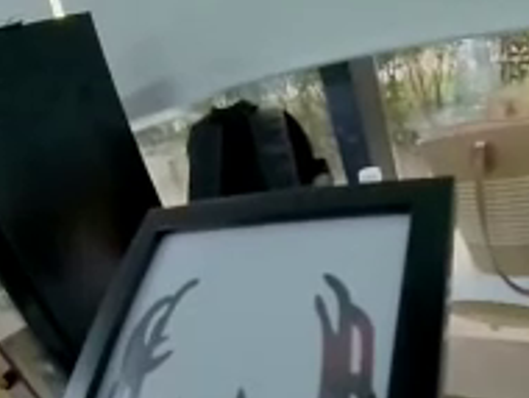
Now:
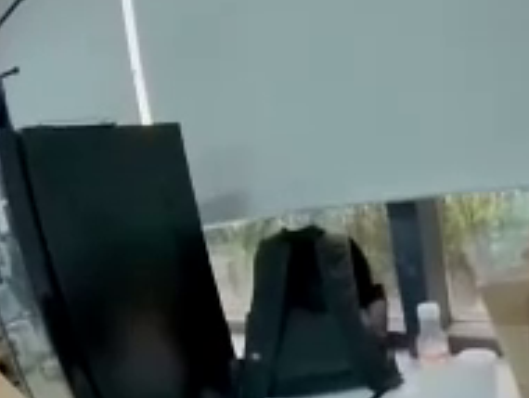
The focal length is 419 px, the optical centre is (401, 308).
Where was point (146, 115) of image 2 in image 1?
[58, 12]
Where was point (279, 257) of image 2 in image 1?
[213, 139]
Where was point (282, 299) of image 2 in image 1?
[219, 181]
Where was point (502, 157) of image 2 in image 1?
[435, 6]
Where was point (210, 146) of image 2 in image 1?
[129, 36]
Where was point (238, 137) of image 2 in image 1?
[156, 22]
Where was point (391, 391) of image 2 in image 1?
hidden
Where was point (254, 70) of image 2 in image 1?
out of view
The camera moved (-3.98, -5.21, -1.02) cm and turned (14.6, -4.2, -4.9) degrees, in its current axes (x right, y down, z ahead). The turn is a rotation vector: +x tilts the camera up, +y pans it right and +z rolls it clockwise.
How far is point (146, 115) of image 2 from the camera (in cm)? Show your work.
Match in image 1: (58, 12)
Lens distortion: too large to triangulate
Depth by eye ≈ 112.0 cm
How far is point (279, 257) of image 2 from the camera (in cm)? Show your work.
Match in image 1: (213, 139)
Lens distortion: too large to triangulate
Depth by eye ≈ 95.6 cm
